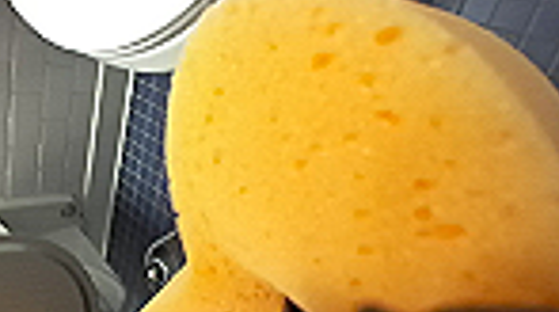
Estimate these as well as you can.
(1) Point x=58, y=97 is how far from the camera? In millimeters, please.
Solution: 925mm.
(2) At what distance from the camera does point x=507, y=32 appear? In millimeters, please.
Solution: 543mm.
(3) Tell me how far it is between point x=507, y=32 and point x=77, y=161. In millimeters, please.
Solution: 1165mm.
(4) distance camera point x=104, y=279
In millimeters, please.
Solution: 939mm.
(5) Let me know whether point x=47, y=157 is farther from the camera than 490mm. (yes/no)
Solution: Yes.
